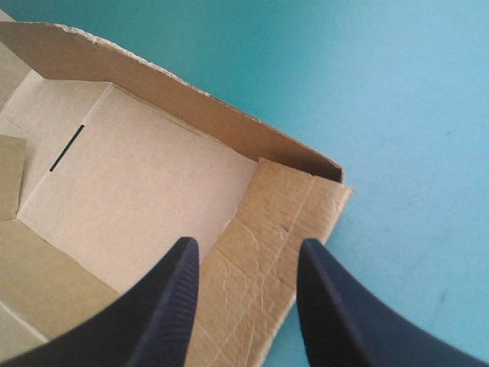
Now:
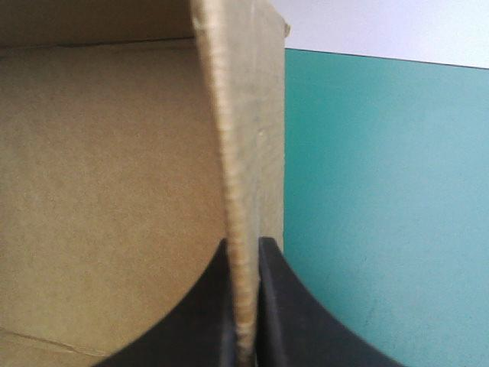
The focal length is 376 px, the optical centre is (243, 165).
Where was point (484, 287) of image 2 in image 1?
[362, 131]
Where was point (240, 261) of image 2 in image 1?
moved
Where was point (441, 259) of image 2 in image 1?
[329, 107]
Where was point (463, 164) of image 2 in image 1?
[364, 18]
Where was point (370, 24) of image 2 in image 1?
out of view
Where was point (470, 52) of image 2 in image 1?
out of view
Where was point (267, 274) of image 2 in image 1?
on the gripper
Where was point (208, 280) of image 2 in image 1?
on the gripper
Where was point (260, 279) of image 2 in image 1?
on the gripper
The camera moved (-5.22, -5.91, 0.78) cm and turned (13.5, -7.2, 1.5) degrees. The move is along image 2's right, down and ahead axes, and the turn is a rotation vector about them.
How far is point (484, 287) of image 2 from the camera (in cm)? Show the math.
In image 1: (362, 131)
Lens distortion: small
Corrected for the turn = (362, 131) rotated by (-13.5, 7.2, -1.5) degrees = (418, 217)
Parallax in y = 217 - 287 = -70 px
Pixels from centre = 217 - 165 = 52 px
Depth = (focal length * move down - pixels from centre * move ahead) / parallax = (376 * (-5.91) - 52 * 0.78) / (-70) = (-2222.16 - 40.56) / (-70) = -2262.72 / (-70) = 32.3 cm
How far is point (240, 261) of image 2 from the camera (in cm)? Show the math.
In image 1: it moved, so can't triangulate
Depth by eye ≈ 9.1 cm
